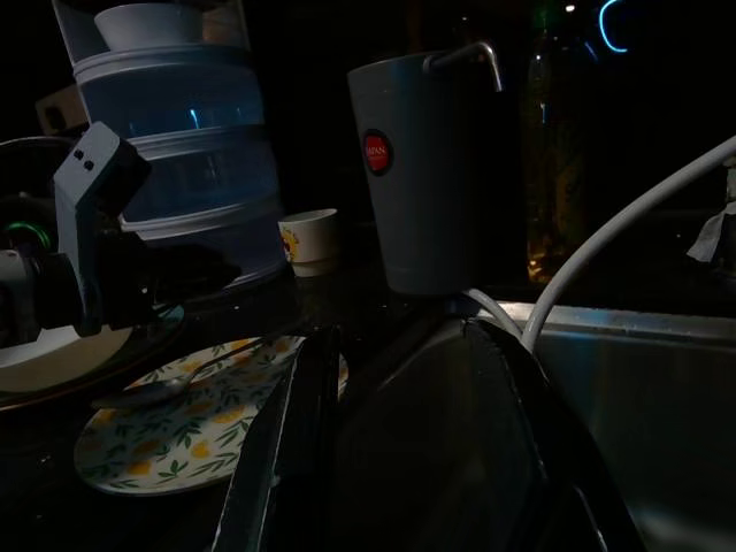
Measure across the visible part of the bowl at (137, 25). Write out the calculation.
Physical size ≈ 12.3 cm
Opposite edges: (99, 30), (202, 19)
Size in pixels = √((202 - 99)² + (30 - 19)²) = 104 px
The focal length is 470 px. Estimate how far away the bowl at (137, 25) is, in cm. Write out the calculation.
Distance = focal length × physical size / size in pixels = 470 × 12.3 / 104 = 55.6 cm
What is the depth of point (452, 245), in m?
0.464
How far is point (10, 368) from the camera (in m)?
0.386
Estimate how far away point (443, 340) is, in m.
0.435
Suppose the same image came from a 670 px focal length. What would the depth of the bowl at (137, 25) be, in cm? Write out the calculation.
Distance = focal length × physical size / size in pixels = 670 × 12.3 / 104 = 79.2 cm
